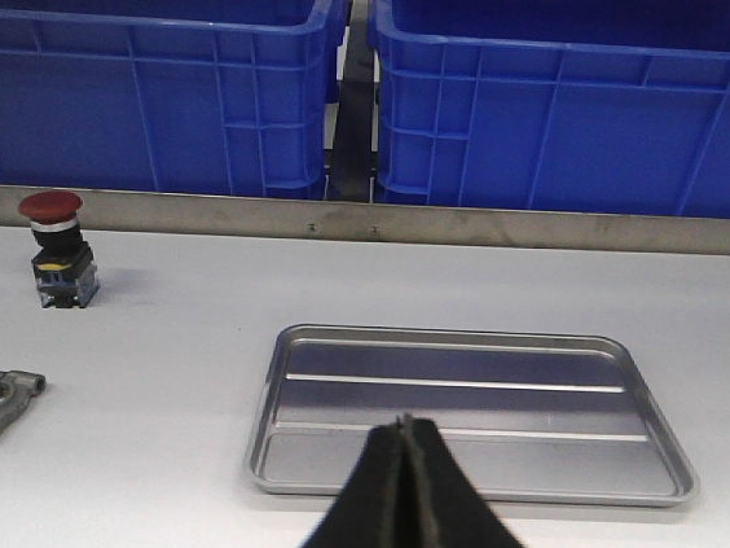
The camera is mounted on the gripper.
Q1. Is the tray at [546, 417] left or right of the gripper, and by how much?
A1. Right: 0.087 m

Q2. The tray at [546, 417] — how far ahead of the fingertips along the approach axis?
A2. 0.233 m

